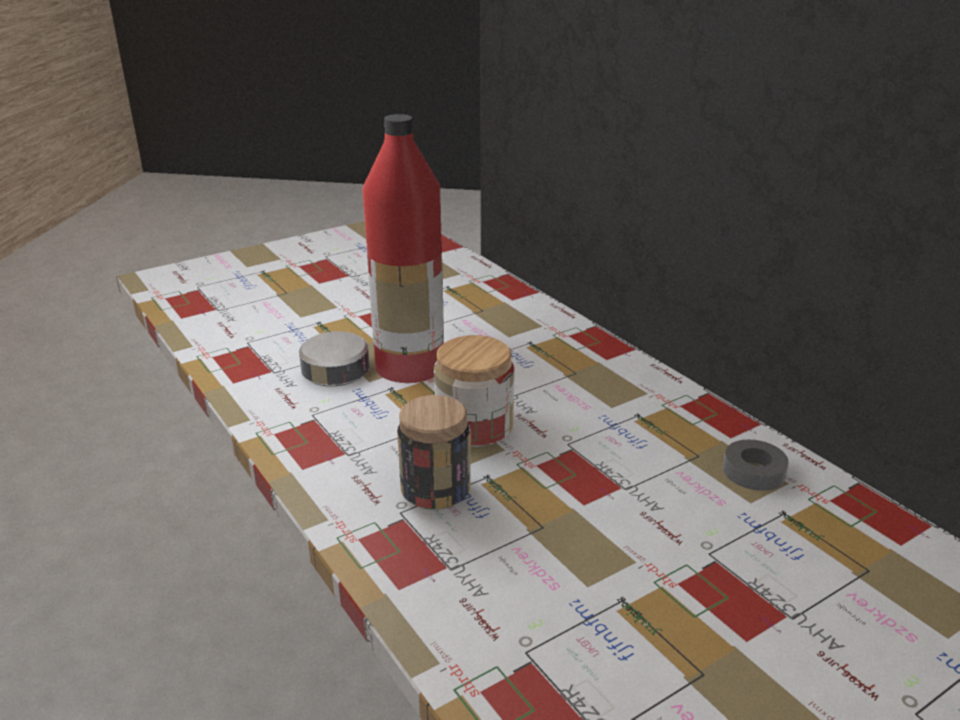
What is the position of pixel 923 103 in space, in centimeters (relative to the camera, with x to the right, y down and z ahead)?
(46.0, -26.6, 90.7)

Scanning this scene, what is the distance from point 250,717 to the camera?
5.649 ft

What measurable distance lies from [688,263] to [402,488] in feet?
1.99

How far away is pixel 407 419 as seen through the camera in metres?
0.83

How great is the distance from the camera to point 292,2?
163.38 inches

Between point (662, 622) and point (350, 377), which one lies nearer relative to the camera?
point (662, 622)

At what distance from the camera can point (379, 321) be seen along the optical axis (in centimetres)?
103.9

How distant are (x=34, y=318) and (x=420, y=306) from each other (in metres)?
2.71

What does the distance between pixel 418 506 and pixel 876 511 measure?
0.45 meters

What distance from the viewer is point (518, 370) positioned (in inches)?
43.07

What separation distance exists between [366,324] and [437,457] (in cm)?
42.2

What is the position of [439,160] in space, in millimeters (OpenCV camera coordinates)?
(-204, -1006, 4411)

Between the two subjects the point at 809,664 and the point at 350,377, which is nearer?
the point at 809,664

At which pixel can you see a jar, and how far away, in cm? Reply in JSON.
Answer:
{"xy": [434, 452], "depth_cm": 81.9}

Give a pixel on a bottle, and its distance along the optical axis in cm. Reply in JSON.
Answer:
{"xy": [404, 257], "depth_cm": 98.5}

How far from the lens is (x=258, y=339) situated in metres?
1.17

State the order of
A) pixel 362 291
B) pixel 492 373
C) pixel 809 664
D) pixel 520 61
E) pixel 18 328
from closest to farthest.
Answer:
pixel 809 664, pixel 492 373, pixel 362 291, pixel 520 61, pixel 18 328

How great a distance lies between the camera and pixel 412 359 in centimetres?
105.2

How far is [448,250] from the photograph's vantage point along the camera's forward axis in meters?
1.43
